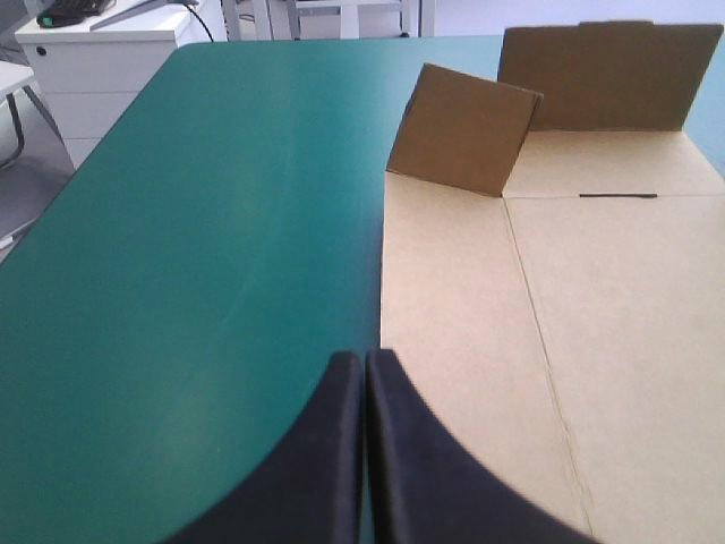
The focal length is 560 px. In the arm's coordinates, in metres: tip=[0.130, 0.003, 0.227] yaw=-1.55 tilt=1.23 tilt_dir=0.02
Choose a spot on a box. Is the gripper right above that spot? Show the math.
Box: pixel (552, 299)
Spot straight below the gripper: below the image
Gap right in the image ≈ 0.123 m
Gap up in the image ≈ 0.177 m
Image right, in the arm's axes = (cos(yaw), sin(yaw)) = (cos(-1.55), sin(-1.55)) = (0.021, -1.000)
Image up, in the arm's axes = (-sin(yaw), cos(yaw)) = (1.000, 0.021)
Move = gap right · image right + gap up · image up = 0.123 · (0.021, -1.000) + 0.177 · (1.000, 0.021) = (0.180, -0.119) m
New position = tip + move = (0.130, 0.003) + (0.180, -0.119) = (0.310, -0.116) m
Distance to move = √(0.180² + (-0.119)²) = 0.216 m
Lined up (within 0.02 m)? 0.216 ≥ 0.02, so no
